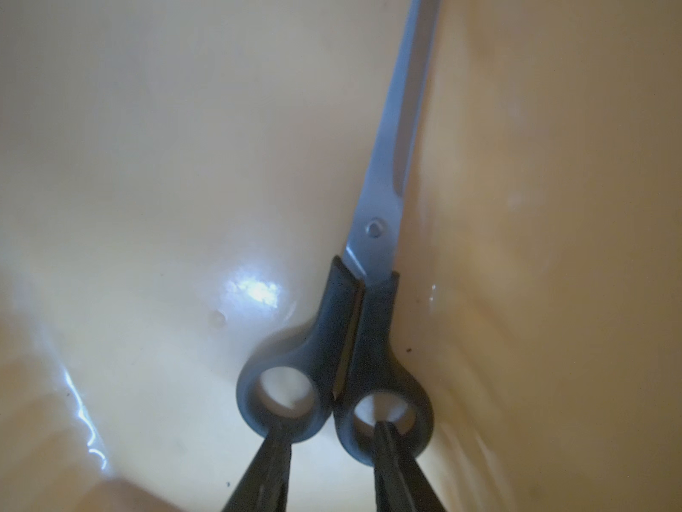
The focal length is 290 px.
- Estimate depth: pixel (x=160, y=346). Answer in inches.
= 4
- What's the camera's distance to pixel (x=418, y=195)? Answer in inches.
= 3
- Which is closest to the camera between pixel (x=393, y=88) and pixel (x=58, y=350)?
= pixel (x=393, y=88)
